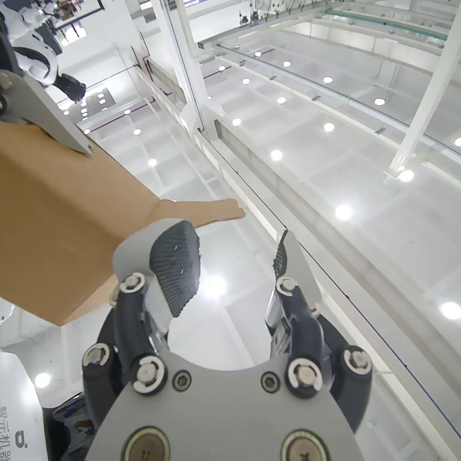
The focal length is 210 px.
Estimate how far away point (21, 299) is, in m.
0.101
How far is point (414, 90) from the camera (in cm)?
378.2
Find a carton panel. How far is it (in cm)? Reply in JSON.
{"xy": [31, 209], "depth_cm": 8.2}
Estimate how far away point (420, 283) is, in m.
3.055
